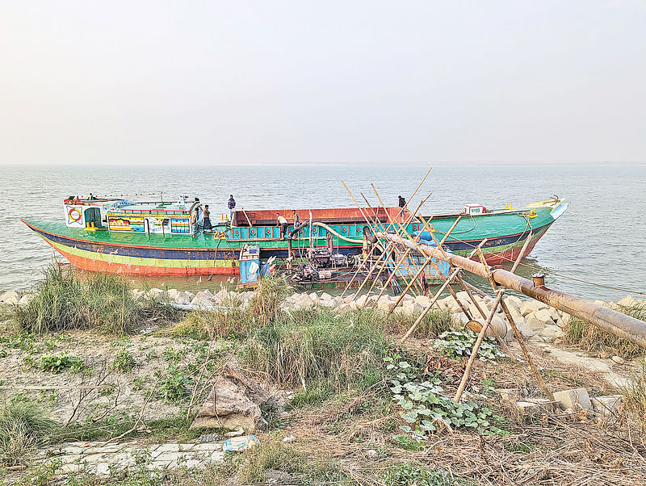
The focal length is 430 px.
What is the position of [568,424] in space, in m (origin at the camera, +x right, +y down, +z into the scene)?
(2.75, 2.03, 4.82)

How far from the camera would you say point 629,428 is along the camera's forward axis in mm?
4402

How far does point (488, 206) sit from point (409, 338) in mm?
45096

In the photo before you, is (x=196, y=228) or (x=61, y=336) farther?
(x=196, y=228)

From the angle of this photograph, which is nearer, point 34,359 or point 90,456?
point 90,456

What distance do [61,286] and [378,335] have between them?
6752 mm

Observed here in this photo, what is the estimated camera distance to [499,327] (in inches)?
303

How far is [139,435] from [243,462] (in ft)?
5.10

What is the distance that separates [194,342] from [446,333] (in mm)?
4428

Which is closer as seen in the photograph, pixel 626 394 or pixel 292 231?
pixel 626 394

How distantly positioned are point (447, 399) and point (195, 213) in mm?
14991

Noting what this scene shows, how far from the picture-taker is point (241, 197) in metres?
61.8

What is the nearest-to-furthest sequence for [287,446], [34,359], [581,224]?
[287,446]
[34,359]
[581,224]

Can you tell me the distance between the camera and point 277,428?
5047 mm

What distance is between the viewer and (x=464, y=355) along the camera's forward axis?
6.88 metres

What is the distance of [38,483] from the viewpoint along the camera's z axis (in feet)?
12.7

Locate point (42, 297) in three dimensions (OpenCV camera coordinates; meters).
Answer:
(-5.51, 1.07, 8.45)

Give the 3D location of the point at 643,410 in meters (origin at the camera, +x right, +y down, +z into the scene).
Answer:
(3.46, 1.81, 4.64)

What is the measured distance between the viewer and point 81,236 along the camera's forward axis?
17.8m

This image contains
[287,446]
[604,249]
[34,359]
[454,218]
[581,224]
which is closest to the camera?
[287,446]

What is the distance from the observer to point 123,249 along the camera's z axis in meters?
17.2

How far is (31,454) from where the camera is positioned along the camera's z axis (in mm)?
4371

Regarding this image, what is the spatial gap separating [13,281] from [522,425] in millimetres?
20600
